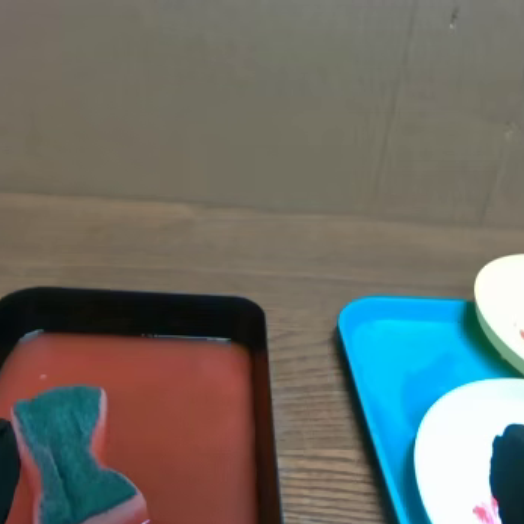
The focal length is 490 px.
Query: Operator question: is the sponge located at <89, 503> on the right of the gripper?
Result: No
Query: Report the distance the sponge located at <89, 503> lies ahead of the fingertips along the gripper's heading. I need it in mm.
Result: About 84 mm
